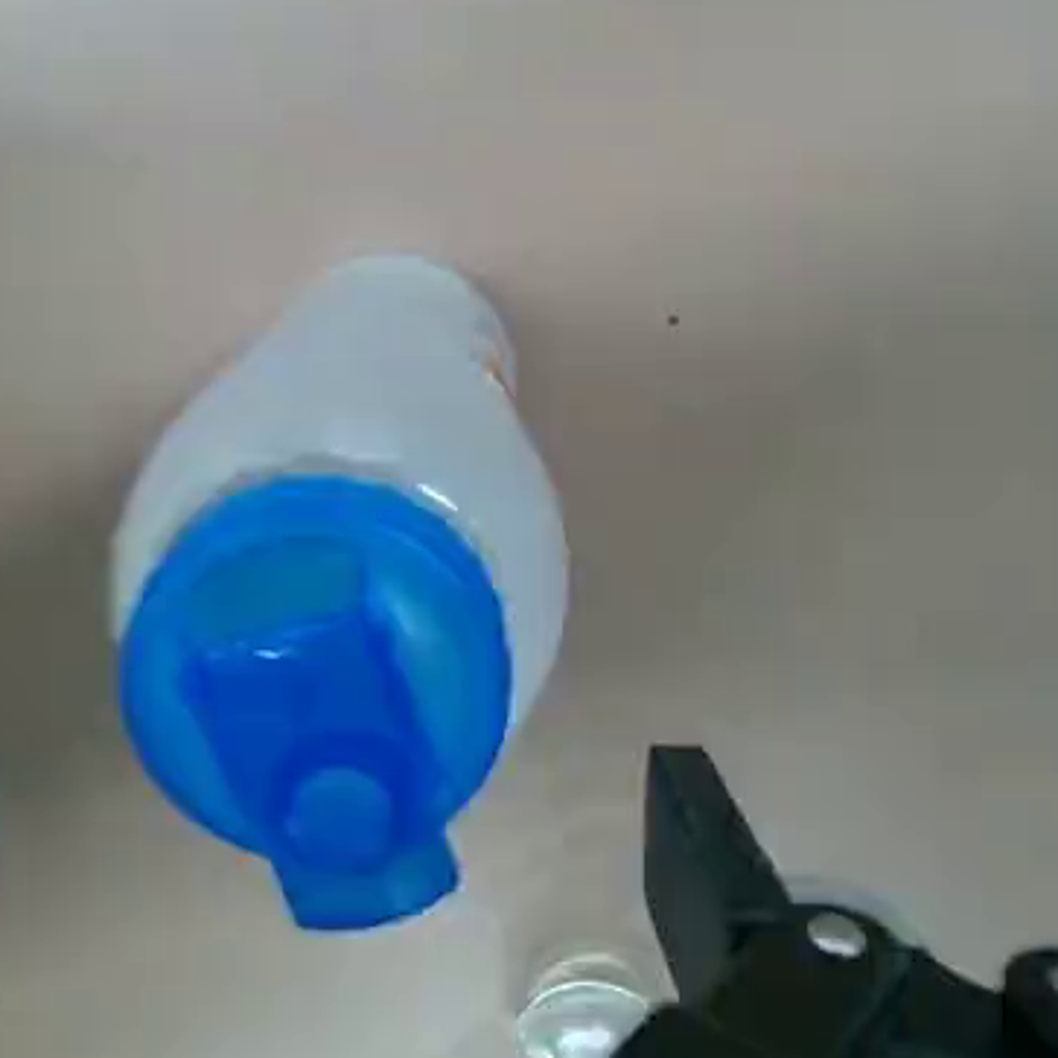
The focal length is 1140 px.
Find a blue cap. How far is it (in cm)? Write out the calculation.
Position in the image: (313, 671)
Endpoints: (181, 536), (459, 806)
Span in the image = √((459 − 181)² + (806 − 536)²) = 388 px
True span ≈ 6.1 cm
Depth = focal length × true span / span in the image = 1140 × 6.1 / 388 = 17.9 cm
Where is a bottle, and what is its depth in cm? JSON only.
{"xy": [339, 566], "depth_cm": 17.4}
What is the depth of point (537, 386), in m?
0.410
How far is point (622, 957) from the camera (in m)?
0.456
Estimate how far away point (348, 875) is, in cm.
16.9
